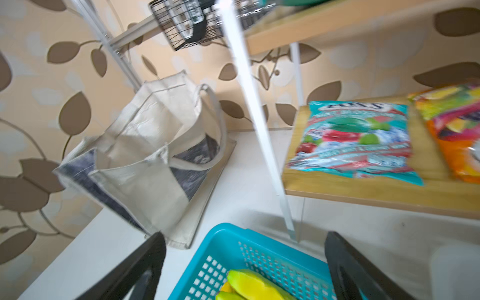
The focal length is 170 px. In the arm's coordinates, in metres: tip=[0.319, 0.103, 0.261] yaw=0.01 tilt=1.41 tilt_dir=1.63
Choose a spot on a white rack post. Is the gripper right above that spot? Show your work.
White rack post: pixel (254, 104)
Going straight down, the gripper lands: below the picture
Error right in the picture ~ 0.021 m
Error up in the picture ~ 0.096 m
Picture right, in the arm's axes = (cos(yaw), sin(yaw)) = (cos(0.01), sin(0.01)) = (1.000, 0.010)
Picture up, in the arm's axes = (-sin(yaw), cos(yaw)) = (-0.010, 1.000)
Move = error right * picture right + error up * picture up = 0.021 * (1.000, 0.010) + 0.096 * (-0.010, 1.000) = (0.020, 0.096) m
Target = tip + move = (0.319, 0.103) + (0.020, 0.096) = (0.339, 0.199) m
Distance to move = sqrt(0.020**2 + 0.096**2) = 0.098 m
Lined up (within 0.02 m)? 0.098 >= 0.02, so no
